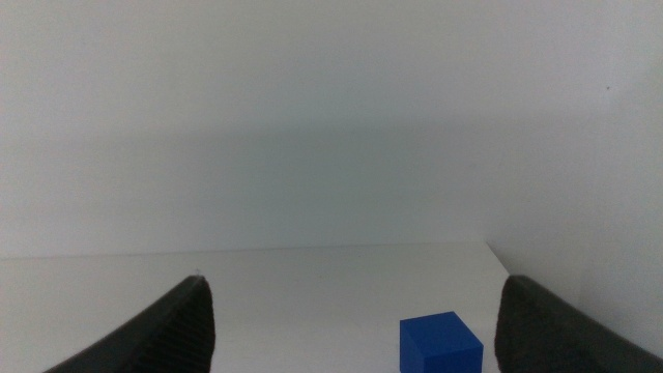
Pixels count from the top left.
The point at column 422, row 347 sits 34.2 centimetres from the camera.
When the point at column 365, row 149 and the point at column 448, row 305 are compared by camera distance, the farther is the point at column 365, row 149.
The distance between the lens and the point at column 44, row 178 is 64.2 centimetres.
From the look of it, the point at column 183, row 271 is 59.7 centimetres from the camera.
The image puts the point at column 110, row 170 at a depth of 63.9 centimetres.
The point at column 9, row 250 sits 67.4 centimetres from the camera.
